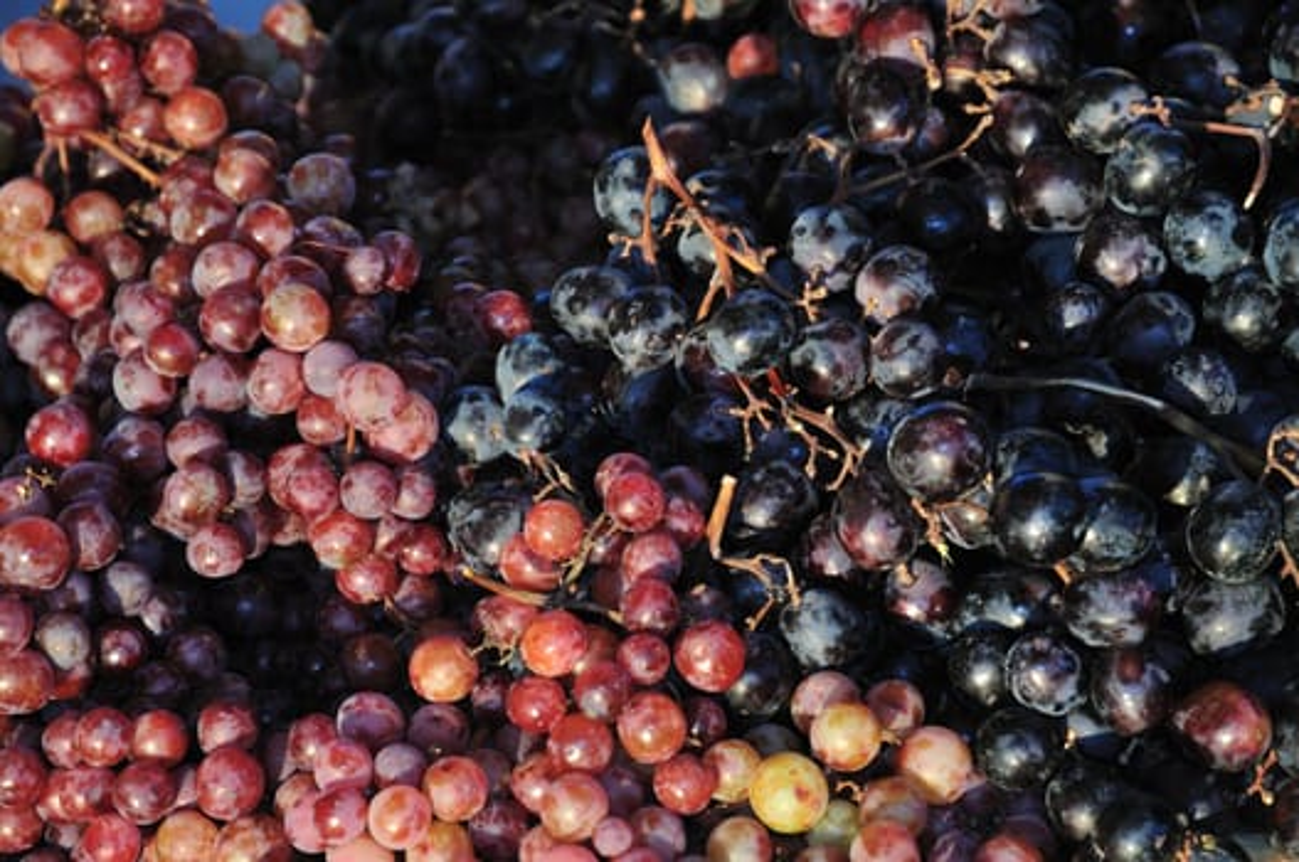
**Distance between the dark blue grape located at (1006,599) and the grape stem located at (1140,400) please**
4.6 centimeters

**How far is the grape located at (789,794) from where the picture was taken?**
41.9 centimeters

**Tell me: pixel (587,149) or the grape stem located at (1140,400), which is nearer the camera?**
The grape stem located at (1140,400)

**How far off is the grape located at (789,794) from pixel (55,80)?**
23.3 centimeters

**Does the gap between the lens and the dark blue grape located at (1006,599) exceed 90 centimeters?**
No

